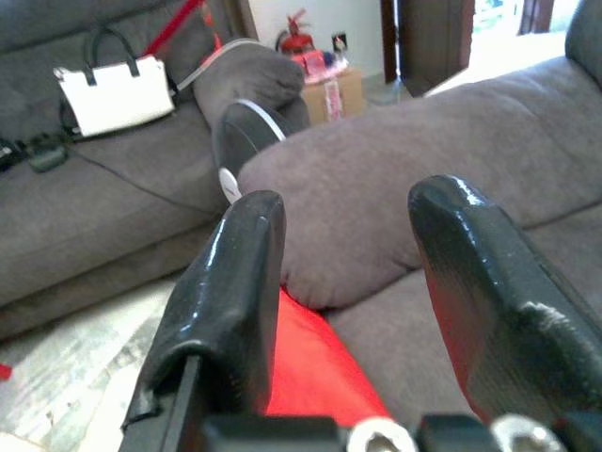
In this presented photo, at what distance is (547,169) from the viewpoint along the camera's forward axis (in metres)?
0.510

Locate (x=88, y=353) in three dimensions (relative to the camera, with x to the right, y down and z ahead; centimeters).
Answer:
(-58.7, 36.9, 104.8)

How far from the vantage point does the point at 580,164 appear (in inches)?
20.41

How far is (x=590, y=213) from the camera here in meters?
0.516

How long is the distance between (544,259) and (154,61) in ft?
4.209

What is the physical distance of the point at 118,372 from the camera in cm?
97.9

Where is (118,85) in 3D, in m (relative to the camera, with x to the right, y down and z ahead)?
(-0.546, -0.401, 1.132)

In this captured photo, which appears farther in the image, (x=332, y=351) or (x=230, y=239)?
(x=332, y=351)

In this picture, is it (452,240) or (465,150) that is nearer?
(452,240)

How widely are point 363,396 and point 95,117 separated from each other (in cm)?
112.2

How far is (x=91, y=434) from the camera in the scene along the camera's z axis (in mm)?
866

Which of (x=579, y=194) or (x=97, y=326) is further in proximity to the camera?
(x=97, y=326)

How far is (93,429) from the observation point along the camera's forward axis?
34.44 inches

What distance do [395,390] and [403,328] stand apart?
0.073 meters

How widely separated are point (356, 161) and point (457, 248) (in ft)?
1.431

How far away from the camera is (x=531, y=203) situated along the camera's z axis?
1.654ft

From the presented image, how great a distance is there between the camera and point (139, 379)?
0.061 meters
